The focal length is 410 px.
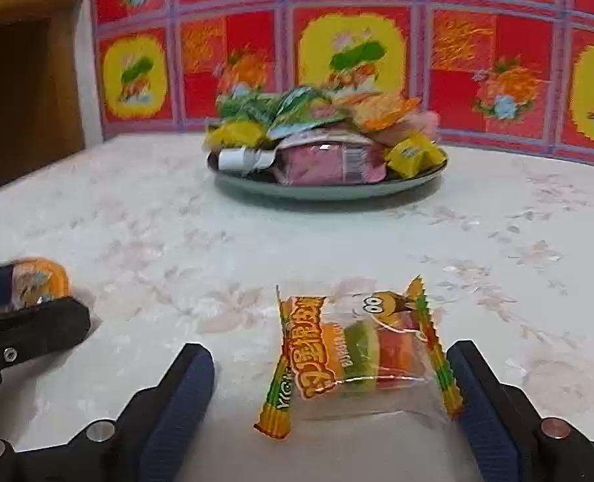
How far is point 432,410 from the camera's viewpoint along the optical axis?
109 mm

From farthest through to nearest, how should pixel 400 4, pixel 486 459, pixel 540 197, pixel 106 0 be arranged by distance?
pixel 106 0 → pixel 400 4 → pixel 540 197 → pixel 486 459

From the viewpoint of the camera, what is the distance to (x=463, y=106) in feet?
1.242

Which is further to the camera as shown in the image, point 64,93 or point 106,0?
point 64,93

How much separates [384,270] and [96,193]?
0.240m

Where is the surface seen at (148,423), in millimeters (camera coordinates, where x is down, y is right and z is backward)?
(40, -34, -80)

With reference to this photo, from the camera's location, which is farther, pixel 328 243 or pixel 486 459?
pixel 328 243

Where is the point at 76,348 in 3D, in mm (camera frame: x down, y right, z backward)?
(42, -88, -139)

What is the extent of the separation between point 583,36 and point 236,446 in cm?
44.7

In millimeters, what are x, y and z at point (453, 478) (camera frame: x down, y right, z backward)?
(63, 40, -87)

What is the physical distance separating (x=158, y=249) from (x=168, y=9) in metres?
0.380

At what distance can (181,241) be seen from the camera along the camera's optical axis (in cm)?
21.6

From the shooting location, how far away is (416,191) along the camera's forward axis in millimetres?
267

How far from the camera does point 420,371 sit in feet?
0.335

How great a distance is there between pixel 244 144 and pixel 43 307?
0.168 meters

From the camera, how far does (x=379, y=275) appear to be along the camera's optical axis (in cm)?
17.7

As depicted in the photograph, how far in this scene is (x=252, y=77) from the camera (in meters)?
0.441

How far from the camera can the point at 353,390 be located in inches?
3.93

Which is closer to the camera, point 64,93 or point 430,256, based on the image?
point 430,256

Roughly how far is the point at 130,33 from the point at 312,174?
0.409m

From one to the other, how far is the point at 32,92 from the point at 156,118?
23.7 cm

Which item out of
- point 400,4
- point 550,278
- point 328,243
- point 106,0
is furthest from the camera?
point 106,0

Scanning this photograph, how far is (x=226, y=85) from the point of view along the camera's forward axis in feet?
1.497
